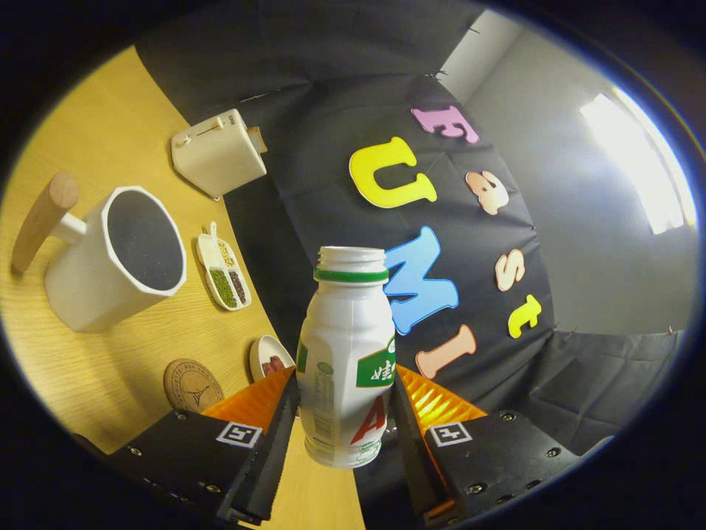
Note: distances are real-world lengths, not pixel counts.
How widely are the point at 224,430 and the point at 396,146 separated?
1.116m

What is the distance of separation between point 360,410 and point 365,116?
1193 millimetres

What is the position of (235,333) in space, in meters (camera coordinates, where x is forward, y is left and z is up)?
(0.435, 0.241, -0.160)

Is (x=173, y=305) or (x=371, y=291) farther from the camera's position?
(x=173, y=305)

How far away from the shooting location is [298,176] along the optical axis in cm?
85.9

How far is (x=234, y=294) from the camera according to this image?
49.7 centimetres

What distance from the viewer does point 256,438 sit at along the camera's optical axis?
5.7cm

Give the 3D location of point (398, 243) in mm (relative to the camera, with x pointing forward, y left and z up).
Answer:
(878, -170, 93)

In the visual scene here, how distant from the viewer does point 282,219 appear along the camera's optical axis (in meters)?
0.840

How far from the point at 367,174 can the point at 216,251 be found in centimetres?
65.8

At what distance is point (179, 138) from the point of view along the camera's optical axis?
16.64 inches

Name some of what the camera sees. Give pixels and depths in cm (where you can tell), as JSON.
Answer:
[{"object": "white cup", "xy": [118, 258]}, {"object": "white toaster", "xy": [217, 152], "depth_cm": 46.3}, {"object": "white plastic bottle", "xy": [345, 361], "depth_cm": 10.1}, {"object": "round brown coaster", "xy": [193, 384], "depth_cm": 21.9}, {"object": "wooden table", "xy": [92, 126]}]

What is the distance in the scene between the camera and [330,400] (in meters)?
0.102

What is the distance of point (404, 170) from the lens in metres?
0.919

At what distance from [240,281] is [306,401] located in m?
0.523

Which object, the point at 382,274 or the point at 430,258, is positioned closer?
the point at 382,274

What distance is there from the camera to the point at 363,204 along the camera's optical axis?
881mm

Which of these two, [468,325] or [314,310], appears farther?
[468,325]
